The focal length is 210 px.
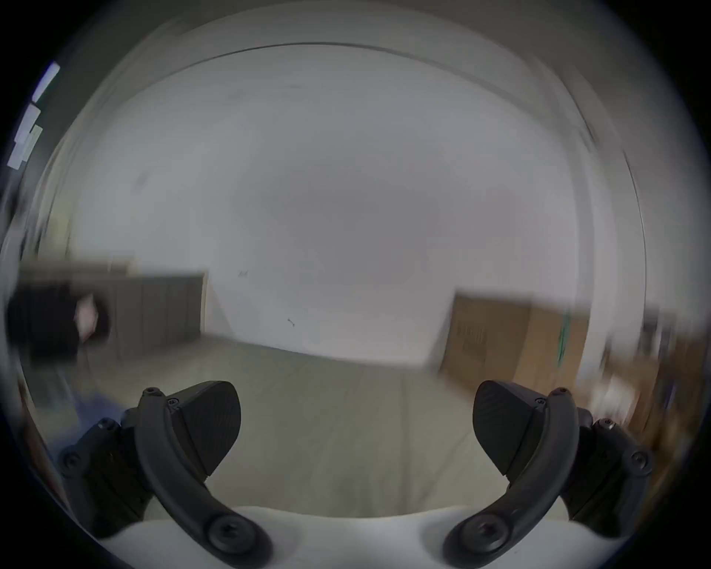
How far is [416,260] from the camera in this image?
3.682 feet

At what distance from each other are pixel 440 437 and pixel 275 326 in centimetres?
100.0

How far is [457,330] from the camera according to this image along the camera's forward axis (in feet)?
3.573

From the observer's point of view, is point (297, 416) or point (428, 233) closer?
point (297, 416)

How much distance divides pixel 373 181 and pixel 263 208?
66.6 centimetres

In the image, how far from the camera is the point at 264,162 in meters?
1.108

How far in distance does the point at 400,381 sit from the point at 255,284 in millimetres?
932

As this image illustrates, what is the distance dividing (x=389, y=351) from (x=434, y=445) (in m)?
0.721

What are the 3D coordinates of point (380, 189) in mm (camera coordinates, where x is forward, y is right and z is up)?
(1105, 143, 536)

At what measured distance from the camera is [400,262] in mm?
1123

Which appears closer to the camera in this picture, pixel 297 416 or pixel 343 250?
pixel 297 416

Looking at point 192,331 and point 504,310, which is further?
point 192,331

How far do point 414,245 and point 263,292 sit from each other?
89.3 cm

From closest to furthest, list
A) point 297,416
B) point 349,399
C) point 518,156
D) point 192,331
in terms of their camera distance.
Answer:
point 297,416 < point 349,399 < point 192,331 < point 518,156

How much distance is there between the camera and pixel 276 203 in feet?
3.668

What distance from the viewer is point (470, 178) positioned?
1.083m

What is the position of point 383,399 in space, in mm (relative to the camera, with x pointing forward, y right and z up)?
(685, 101, -413)

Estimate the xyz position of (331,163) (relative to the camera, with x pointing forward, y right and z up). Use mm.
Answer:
(1103, -140, 711)

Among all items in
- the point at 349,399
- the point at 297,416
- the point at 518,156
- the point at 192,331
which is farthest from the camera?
the point at 518,156

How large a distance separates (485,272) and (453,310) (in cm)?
30.9

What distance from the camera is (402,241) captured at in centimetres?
111.8

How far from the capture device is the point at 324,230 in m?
1.121

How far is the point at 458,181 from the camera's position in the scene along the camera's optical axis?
108.9 cm
